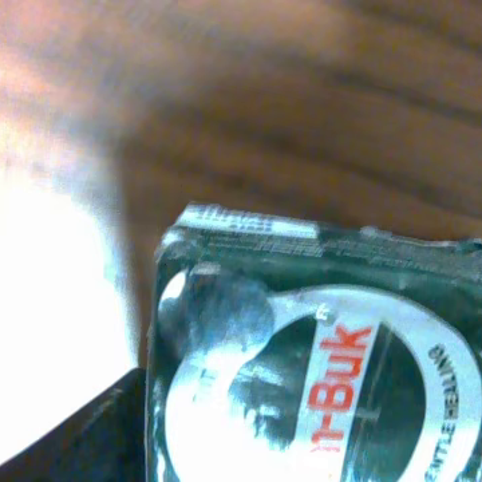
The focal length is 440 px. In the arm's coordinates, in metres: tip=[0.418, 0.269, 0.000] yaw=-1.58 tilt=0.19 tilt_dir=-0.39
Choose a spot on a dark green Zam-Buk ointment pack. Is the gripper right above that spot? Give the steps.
Dark green Zam-Buk ointment pack: at (340, 335)
Going straight down, the gripper lands at: (301, 398)
Offset right in the picture ≈ 0.005 m
Offset up in the picture ≈ 0.025 m
Picture right, in the arm's axes = (cos(yaw), sin(yaw)) = (cos(-1.58), sin(-1.58)) = (-0.009, -1.000)
Picture up, in the arm's axes = (-sin(yaw), cos(yaw)) = (1.000, -0.009)
Move = offset right · picture right + offset up · picture up = 0.005 · (-0.009, -1.000) + 0.025 · (1.000, -0.009) = (0.025, -0.005) m
New position = tip + move = (0.418, 0.269) + (0.025, -0.005) = (0.443, 0.264) m
Length of the move = √(0.025² + (-0.005)²) = 0.025 m
Lined up (within 0.02 m)? 0.025 ≥ 0.02, so no
